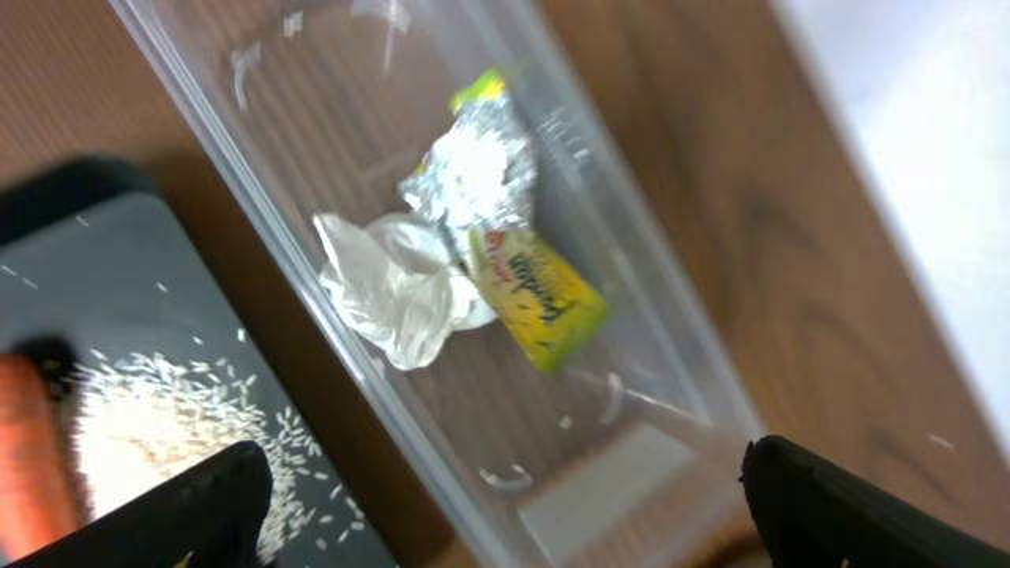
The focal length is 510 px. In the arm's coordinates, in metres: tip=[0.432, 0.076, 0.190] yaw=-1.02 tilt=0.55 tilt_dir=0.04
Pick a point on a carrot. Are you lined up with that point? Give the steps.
Carrot: at (37, 497)
Where the gripper would land: (409, 358)
Gap right in the picture ≈ -0.159 m
Gap up in the picture ≈ -0.058 m
Picture right, in the arm's axes = (cos(yaw), sin(yaw)) = (cos(-1.02), sin(-1.02)) = (0.523, -0.852)
Picture up, in the arm's axes = (-sin(yaw), cos(yaw)) = (0.852, 0.523)
Move = gap right × picture right + gap up × picture up = -0.159 × (0.523, -0.852) + (-0.058) × (0.852, 0.523) = (-0.133, 0.105) m
Target = tip + move = (0.432, 0.076) + (-0.133, 0.105) = (0.299, 0.181) m
Length of the move = √((-0.133)² + 0.105²) = 0.169 m
Lined up (within 0.02 m)? 0.169 ≥ 0.02, so no
